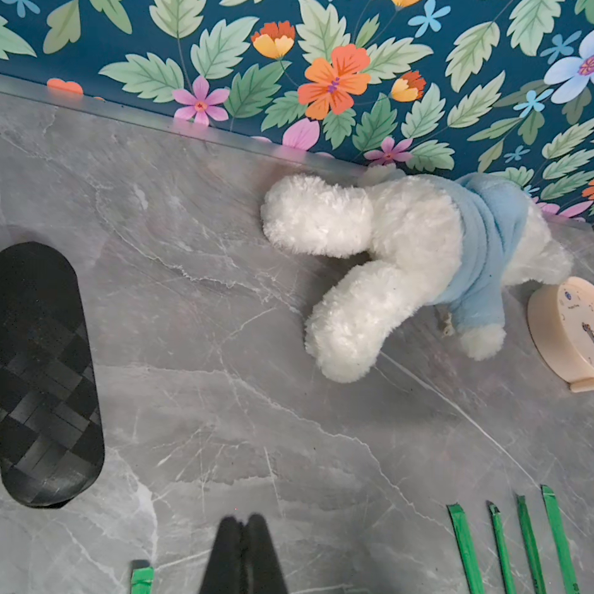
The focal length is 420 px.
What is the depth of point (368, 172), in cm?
48.5
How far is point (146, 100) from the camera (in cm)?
41.8
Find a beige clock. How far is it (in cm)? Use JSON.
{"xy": [574, 321], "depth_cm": 52.0}
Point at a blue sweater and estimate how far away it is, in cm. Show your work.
Pixel: (490, 201)
Opposite edges: (475, 173), (484, 325)
Size in the image = sqrt((484 - 475)^2 + (325 - 173)^2) = 152 px
Real size ≈ 13.6 cm
Depth = focal length * real size / size in the image = 420 * 13.6 / 152 = 37.6 cm
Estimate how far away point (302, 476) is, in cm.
34.5
